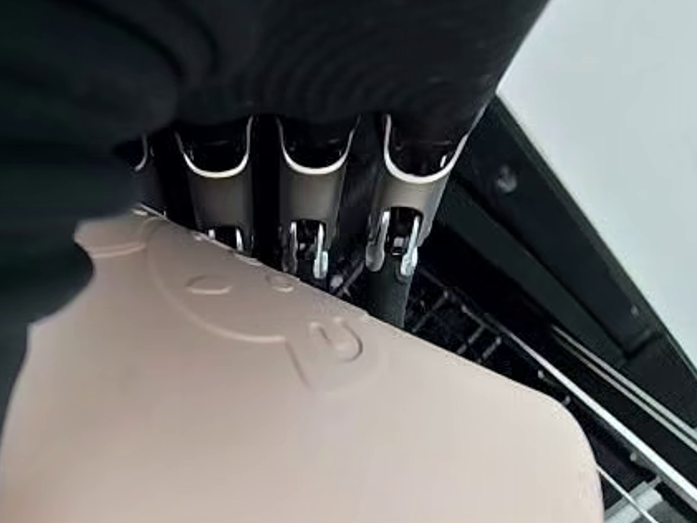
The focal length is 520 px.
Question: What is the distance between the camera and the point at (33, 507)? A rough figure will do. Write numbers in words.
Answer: Seven centimetres.

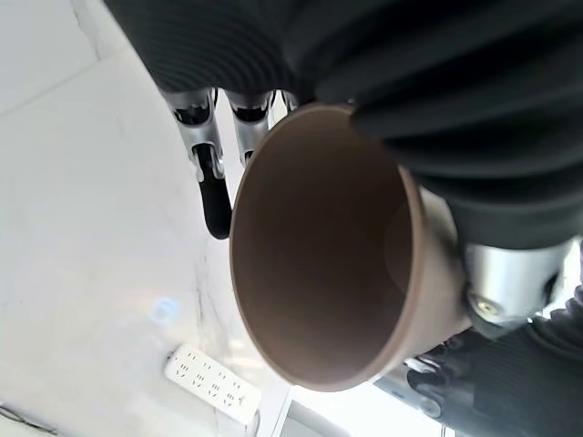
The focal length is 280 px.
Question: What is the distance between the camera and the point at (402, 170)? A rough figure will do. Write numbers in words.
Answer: Seven centimetres.

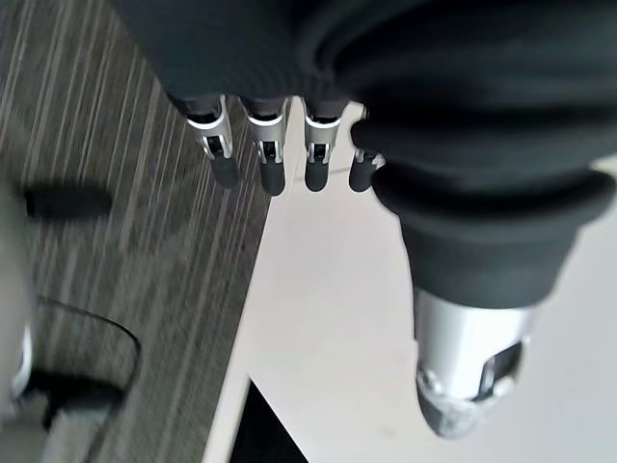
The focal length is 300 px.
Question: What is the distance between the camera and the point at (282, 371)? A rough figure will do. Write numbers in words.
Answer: Forty-nine centimetres.

